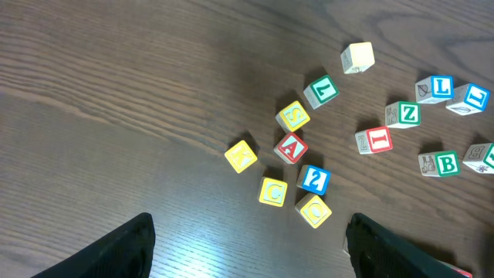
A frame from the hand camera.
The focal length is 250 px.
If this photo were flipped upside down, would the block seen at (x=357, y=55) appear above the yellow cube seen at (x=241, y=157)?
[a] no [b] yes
[a] no
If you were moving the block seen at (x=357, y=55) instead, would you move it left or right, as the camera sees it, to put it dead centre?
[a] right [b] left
[b] left
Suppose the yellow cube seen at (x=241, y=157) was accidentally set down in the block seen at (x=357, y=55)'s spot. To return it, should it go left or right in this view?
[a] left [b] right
[a] left
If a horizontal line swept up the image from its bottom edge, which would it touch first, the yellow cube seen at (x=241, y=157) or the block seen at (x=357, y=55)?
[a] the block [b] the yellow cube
[b] the yellow cube
